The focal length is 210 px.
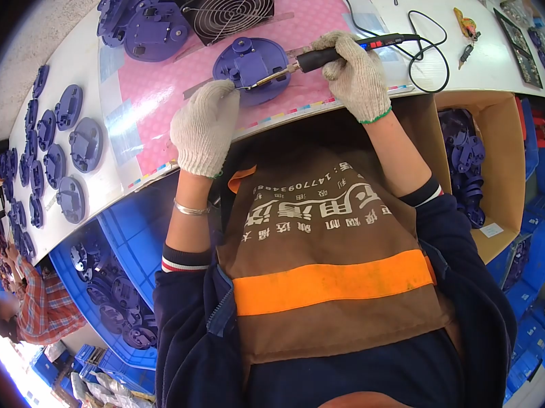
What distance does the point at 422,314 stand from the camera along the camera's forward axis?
0.13 metres

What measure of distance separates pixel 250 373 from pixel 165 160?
30.7 centimetres

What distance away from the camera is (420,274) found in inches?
6.04

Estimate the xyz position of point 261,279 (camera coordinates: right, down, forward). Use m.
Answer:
(-0.012, 0.076, 0.200)

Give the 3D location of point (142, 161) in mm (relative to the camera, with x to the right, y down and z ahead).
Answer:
(-220, -72, 298)

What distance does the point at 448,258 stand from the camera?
17.6cm

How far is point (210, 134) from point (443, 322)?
30.7 centimetres

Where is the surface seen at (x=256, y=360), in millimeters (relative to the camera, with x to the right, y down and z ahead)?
(-16, 134, 143)

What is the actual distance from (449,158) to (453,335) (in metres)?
0.62

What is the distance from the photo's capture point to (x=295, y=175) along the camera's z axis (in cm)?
36.4

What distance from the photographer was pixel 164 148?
0.29 m

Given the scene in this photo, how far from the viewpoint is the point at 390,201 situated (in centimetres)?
27.5

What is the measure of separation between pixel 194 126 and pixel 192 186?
0.09m

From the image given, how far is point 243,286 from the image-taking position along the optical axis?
200 millimetres

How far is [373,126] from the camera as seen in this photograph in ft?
0.81

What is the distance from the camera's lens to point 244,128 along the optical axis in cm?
28.2
